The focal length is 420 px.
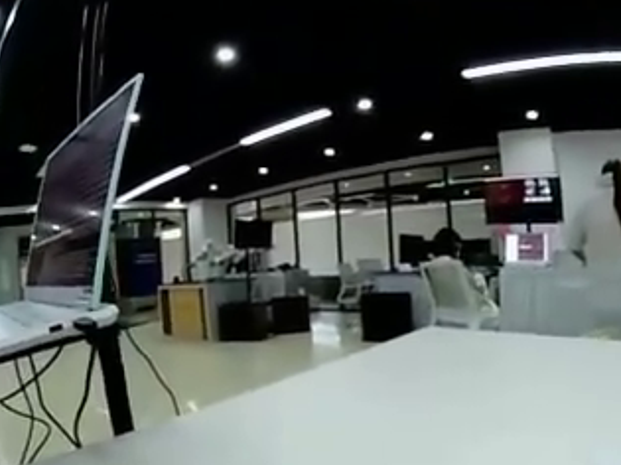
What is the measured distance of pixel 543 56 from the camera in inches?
122.15

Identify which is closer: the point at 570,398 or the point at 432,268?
the point at 570,398

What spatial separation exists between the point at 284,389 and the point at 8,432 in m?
2.688

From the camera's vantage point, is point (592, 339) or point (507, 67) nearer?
point (592, 339)

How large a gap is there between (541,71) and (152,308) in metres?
5.952

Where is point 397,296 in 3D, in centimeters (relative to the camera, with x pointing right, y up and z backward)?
(97.6, -69.9, -458.8)

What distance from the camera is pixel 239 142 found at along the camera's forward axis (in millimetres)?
5458

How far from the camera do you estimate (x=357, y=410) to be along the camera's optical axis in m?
0.459

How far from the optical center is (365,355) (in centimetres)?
74.7

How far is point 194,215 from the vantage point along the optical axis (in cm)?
577.6

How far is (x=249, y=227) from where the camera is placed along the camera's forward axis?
5.206 meters

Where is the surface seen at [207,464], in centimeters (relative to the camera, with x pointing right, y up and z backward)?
(-9.5, -20.9, -33.2)

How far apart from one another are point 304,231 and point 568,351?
5456 mm

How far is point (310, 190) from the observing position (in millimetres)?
6119

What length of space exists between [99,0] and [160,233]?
215.40 inches

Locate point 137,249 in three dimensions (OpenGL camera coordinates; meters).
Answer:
(-2.420, -0.153, -5.530)

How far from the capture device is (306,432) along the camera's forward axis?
0.404 m

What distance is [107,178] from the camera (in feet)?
1.229

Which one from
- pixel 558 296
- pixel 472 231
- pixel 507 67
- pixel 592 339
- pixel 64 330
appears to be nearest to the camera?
pixel 64 330

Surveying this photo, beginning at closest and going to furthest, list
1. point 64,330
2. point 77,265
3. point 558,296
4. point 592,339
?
point 64,330, point 77,265, point 592,339, point 558,296

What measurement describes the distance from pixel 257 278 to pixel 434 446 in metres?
5.077

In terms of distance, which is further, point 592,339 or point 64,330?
point 592,339

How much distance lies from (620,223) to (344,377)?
1.964 meters
